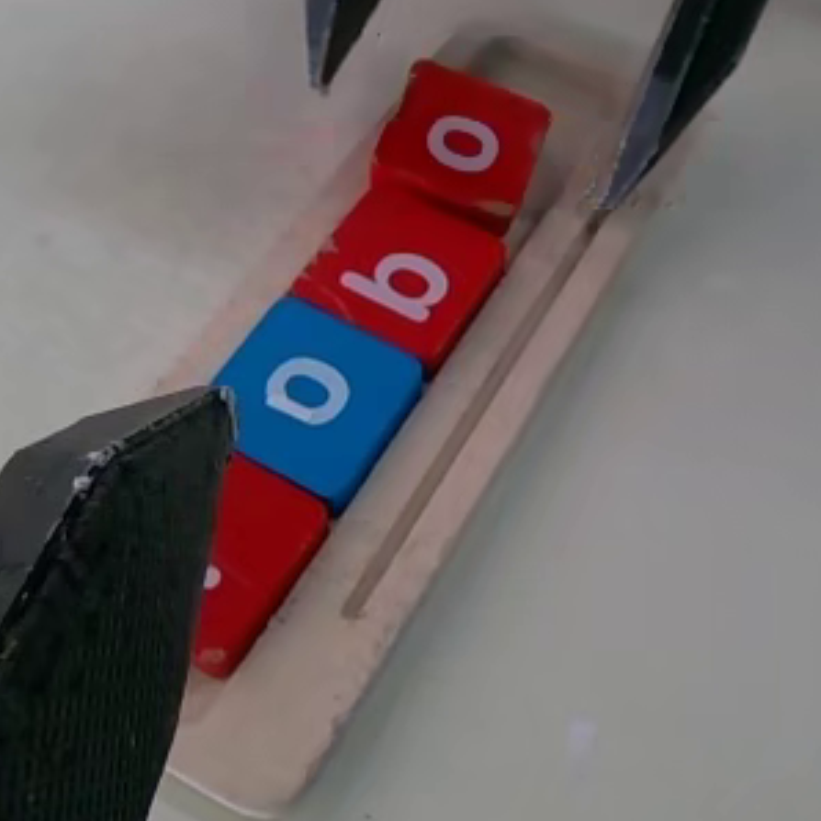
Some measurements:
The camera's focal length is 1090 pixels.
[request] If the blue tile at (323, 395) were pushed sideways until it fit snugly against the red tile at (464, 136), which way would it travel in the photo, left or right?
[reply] Right
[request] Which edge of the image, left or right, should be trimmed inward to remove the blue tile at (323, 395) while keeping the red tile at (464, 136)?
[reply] Left
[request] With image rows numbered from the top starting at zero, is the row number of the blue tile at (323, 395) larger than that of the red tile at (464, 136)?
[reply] Yes
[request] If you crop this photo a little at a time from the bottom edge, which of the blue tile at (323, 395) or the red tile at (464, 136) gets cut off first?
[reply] The blue tile
